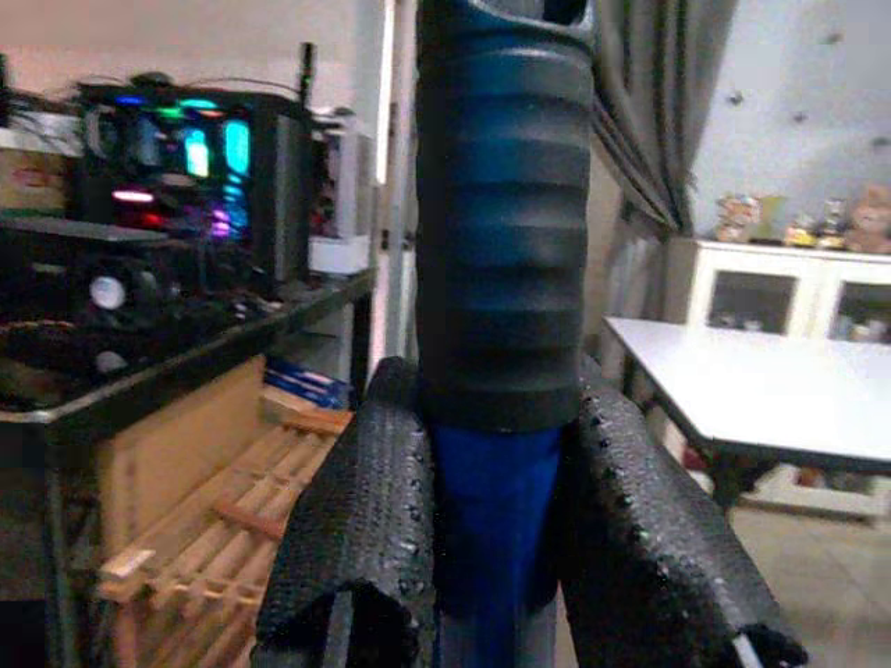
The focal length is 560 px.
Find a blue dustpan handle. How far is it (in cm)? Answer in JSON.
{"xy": [496, 209], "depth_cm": 6.5}
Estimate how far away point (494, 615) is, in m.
0.075
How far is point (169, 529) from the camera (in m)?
0.787
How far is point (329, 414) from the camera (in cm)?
116.9
